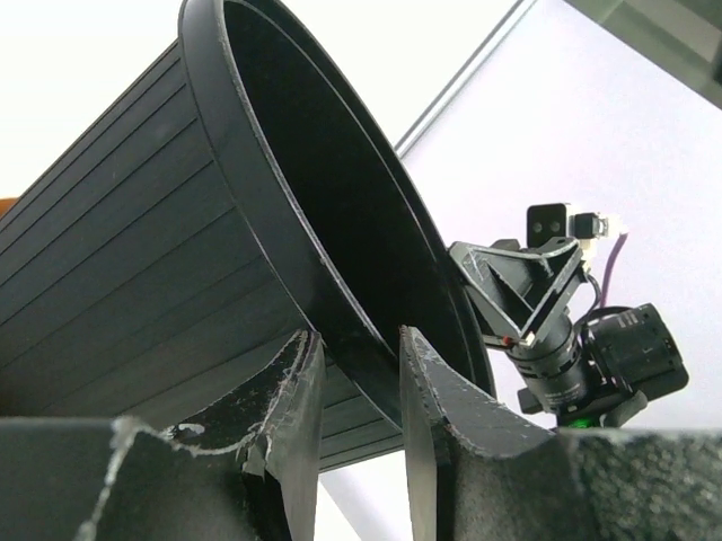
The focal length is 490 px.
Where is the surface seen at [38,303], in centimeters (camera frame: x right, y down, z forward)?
(-14.0, 1.5, 20.8)

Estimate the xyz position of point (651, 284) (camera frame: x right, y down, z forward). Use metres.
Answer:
(0.426, 0.022, 0.707)

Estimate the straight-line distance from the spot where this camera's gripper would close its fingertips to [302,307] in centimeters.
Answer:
2.2

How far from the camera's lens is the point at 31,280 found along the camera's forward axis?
21.0cm

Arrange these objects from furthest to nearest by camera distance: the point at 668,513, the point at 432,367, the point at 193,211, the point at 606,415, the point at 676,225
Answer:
the point at 676,225 > the point at 606,415 > the point at 193,211 > the point at 432,367 > the point at 668,513

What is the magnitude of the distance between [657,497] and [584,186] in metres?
0.808

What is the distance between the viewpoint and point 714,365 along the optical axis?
2.211ft

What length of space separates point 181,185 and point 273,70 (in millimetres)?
128

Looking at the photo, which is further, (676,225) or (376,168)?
(676,225)

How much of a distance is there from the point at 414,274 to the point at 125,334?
188mm

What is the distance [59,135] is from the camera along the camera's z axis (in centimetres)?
48.2

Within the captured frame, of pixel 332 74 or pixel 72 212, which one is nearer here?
pixel 72 212

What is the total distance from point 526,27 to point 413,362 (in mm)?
847

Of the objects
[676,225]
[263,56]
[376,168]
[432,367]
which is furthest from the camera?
[676,225]

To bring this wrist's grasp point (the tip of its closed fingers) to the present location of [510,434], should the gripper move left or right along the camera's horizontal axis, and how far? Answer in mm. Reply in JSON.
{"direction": "right", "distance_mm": 23}

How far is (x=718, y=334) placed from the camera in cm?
67.2

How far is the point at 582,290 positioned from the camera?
0.753 m

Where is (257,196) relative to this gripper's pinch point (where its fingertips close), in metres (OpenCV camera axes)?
(-0.030, -0.047, 0.002)

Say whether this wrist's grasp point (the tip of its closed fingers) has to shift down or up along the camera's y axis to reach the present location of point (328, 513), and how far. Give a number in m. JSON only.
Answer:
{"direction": "down", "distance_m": 0.444}

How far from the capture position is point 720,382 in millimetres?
670

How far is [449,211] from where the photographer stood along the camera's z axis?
852mm

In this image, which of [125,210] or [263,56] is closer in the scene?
[125,210]

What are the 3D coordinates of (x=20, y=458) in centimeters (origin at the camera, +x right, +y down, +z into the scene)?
(-2.2, 1.2, 3.1)

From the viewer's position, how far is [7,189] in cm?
48.4

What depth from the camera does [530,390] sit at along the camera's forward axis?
16.15 inches

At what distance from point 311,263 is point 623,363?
32.9 cm

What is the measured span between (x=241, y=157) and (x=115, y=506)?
13.1cm
